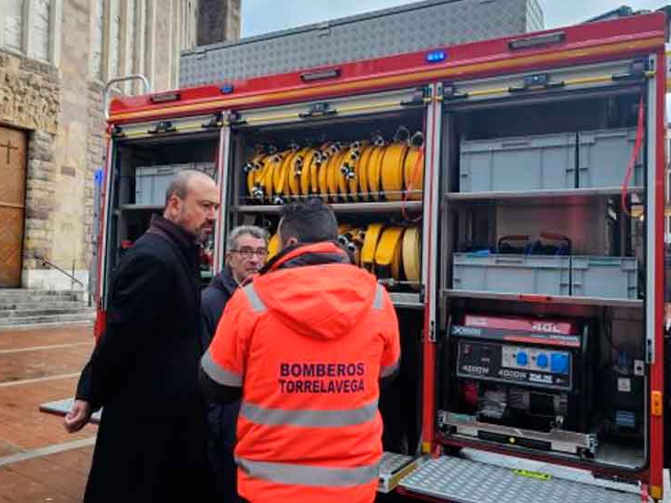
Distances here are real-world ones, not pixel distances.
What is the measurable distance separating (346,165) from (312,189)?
35 centimetres

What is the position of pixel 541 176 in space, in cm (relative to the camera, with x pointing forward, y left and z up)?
(371, -119, 44)

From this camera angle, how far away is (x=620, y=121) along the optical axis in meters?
3.97

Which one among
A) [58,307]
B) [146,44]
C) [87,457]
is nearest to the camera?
[87,457]

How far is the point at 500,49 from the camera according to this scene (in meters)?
3.61

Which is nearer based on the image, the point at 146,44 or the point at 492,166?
the point at 492,166

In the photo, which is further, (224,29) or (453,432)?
(224,29)

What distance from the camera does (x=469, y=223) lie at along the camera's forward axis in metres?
4.40

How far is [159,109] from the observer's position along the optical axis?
196 inches

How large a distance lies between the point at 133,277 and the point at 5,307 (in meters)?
12.9

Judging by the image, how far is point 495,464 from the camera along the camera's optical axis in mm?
3787

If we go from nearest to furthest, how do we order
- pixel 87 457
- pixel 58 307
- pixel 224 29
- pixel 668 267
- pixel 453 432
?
pixel 668 267, pixel 453 432, pixel 87 457, pixel 58 307, pixel 224 29

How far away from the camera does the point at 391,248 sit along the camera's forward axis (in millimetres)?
4382

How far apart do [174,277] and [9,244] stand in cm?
1447

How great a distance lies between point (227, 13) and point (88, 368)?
24773 millimetres

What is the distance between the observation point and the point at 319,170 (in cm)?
469

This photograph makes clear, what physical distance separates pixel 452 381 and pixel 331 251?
2.05 metres

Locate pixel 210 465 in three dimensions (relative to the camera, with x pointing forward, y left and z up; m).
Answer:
(2.87, 0.58, -0.99)

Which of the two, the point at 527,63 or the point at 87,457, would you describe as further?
the point at 87,457

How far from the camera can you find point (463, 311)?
398 centimetres

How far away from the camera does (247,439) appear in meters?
2.05

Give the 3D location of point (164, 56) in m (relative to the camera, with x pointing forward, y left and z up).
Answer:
(21.45, 5.93, 6.76)

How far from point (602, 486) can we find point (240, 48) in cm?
412
